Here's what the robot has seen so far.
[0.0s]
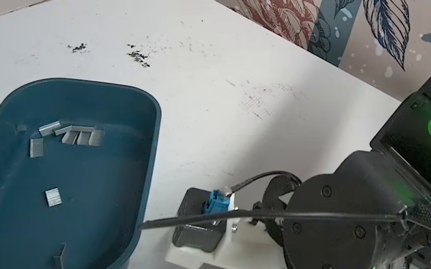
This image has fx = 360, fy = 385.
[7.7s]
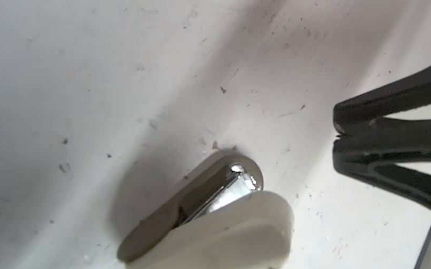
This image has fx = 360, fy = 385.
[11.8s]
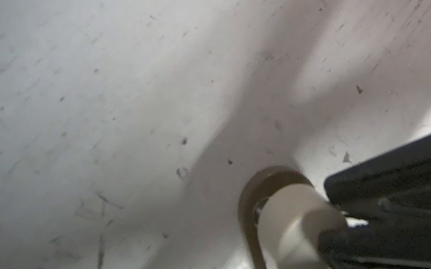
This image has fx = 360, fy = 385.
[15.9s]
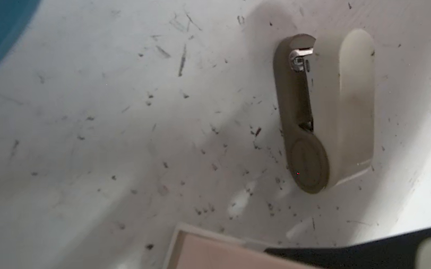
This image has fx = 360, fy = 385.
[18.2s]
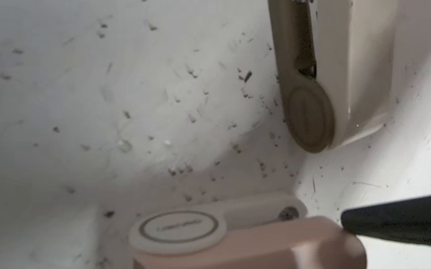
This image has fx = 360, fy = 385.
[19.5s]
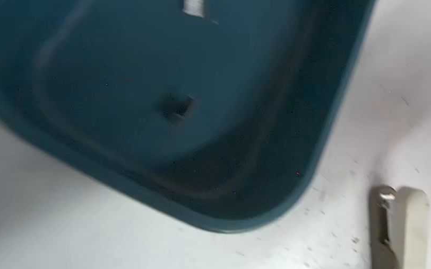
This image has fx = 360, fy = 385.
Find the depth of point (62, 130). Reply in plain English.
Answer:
Looking through the camera, point (62, 130) is about 21.2cm away.
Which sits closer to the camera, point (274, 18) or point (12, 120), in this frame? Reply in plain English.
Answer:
Of point (274, 18) and point (12, 120), nearest the camera position is point (12, 120).
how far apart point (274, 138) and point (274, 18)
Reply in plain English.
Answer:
The actual distance between point (274, 138) and point (274, 18) is close to 9.1cm.
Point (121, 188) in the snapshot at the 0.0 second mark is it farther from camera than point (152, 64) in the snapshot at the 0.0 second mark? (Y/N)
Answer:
N
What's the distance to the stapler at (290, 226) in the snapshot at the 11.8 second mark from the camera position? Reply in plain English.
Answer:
The stapler at (290, 226) in the snapshot at the 11.8 second mark appears at a camera distance of 9.4cm.
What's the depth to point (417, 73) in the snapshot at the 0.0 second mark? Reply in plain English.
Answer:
Point (417, 73) in the snapshot at the 0.0 second mark lies at roughly 69.1cm from the camera.
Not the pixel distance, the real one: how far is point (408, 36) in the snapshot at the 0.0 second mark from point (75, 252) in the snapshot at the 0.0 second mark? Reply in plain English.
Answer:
The distance from point (408, 36) in the snapshot at the 0.0 second mark to point (75, 252) in the snapshot at the 0.0 second mark is 65.1cm.
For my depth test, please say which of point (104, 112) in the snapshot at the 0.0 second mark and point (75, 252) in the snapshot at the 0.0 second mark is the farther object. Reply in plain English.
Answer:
Depth comparison of point (104, 112) in the snapshot at the 0.0 second mark and point (75, 252) in the snapshot at the 0.0 second mark: the farther is point (104, 112) in the snapshot at the 0.0 second mark.
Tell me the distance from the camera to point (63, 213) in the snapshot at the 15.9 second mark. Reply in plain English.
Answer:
The camera sees point (63, 213) in the snapshot at the 15.9 second mark at a depth of 12.9cm.
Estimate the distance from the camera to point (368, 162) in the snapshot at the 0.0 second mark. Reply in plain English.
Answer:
Point (368, 162) in the snapshot at the 0.0 second mark appears at a camera distance of 18.9cm.
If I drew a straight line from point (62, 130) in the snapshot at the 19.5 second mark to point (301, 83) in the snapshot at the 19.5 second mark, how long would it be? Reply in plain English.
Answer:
Point (301, 83) in the snapshot at the 19.5 second mark lies at a distance from point (62, 130) in the snapshot at the 19.5 second mark of about 14.4cm.
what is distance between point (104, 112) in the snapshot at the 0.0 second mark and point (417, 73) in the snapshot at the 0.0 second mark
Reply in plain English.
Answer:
Taking depth into account, point (104, 112) in the snapshot at the 0.0 second mark and point (417, 73) in the snapshot at the 0.0 second mark are 60.3cm apart.
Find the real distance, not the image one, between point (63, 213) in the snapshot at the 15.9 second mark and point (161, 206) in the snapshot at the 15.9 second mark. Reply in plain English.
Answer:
distance from point (63, 213) in the snapshot at the 15.9 second mark to point (161, 206) in the snapshot at the 15.9 second mark is roughly 3.0cm
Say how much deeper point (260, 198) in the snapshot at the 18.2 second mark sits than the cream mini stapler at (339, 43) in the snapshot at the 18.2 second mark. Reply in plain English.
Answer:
From the camera, point (260, 198) in the snapshot at the 18.2 second mark is more distant than the cream mini stapler at (339, 43) in the snapshot at the 18.2 second mark by 3.2cm.
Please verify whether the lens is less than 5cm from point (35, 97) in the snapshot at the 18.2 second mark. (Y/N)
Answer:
N
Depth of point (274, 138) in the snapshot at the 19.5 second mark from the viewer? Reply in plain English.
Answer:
The camera sees point (274, 138) in the snapshot at the 19.5 second mark at a depth of 23.8cm.
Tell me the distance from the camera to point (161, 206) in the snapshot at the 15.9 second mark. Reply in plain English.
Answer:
From where the picture was taken, point (161, 206) in the snapshot at the 15.9 second mark is about 14.2cm away.
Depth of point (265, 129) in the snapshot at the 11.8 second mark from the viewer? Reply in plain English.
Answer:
The camera is separated from point (265, 129) in the snapshot at the 11.8 second mark by 12.5cm.
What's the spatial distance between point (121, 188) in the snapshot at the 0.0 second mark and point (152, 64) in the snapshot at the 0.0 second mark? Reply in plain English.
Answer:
Straight-line distance, point (121, 188) in the snapshot at the 0.0 second mark to point (152, 64) in the snapshot at the 0.0 second mark: 24.5cm.
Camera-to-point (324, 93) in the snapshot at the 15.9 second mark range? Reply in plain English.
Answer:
The distance from the camera to point (324, 93) in the snapshot at the 15.9 second mark is 13.5cm.
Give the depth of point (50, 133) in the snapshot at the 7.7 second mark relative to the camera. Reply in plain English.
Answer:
The z-distance from the camera to point (50, 133) in the snapshot at the 7.7 second mark is 15.7cm.
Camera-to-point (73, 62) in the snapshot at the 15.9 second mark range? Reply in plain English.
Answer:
The range from the camera to point (73, 62) in the snapshot at the 15.9 second mark is 12.8cm.
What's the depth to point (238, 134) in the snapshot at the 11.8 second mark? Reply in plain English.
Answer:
Measured from the camera, point (238, 134) in the snapshot at the 11.8 second mark is 12.4cm away.
